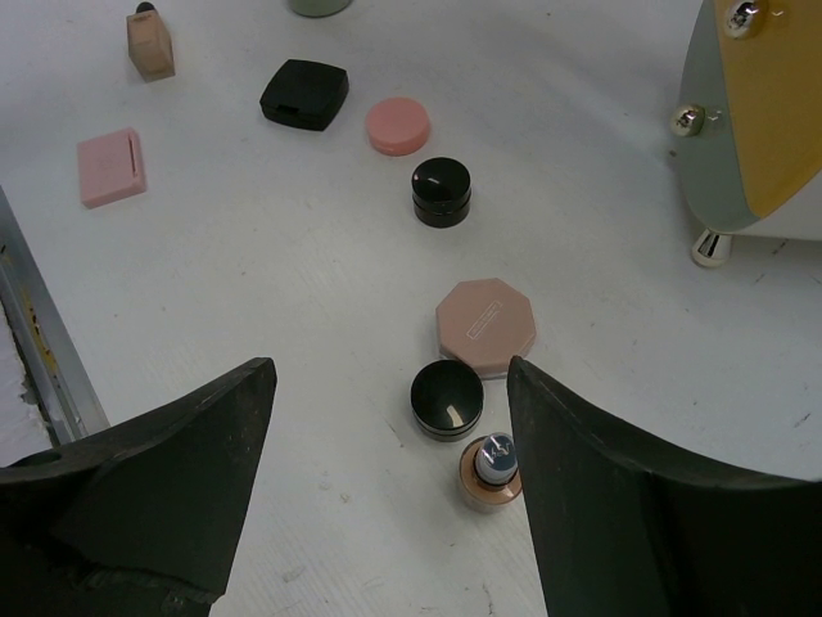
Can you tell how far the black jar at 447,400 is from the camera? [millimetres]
Around 307 millimetres
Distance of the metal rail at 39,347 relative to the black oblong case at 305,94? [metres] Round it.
Around 0.30 metres
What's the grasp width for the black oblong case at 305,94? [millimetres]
Around 72 millimetres
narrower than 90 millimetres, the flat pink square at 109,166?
Yes
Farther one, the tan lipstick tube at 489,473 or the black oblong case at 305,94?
The black oblong case
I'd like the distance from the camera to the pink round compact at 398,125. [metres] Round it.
Around 0.43 metres
